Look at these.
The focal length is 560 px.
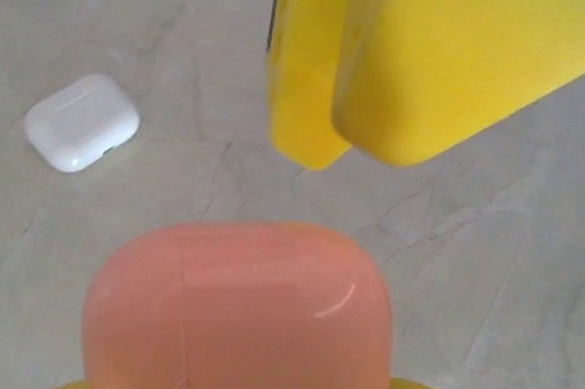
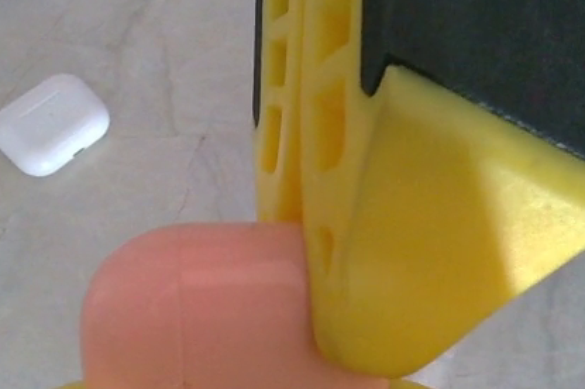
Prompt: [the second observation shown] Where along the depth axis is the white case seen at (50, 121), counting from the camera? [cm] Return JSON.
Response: {"estimate_cm": 29.5}

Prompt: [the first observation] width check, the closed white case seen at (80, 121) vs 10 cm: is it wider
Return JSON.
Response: {"estimate": false}

